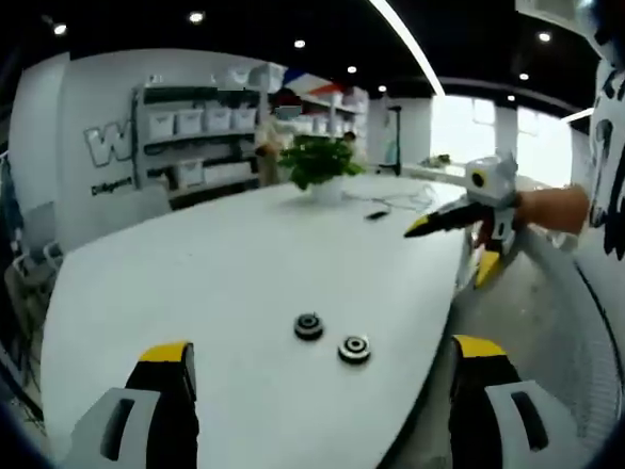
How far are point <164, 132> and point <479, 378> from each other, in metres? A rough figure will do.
2.38
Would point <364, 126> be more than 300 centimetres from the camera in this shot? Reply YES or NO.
YES.
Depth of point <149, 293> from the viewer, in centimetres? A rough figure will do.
38
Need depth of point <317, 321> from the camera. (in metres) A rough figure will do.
0.31
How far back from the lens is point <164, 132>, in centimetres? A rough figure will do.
164
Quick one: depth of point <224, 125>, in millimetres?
2091
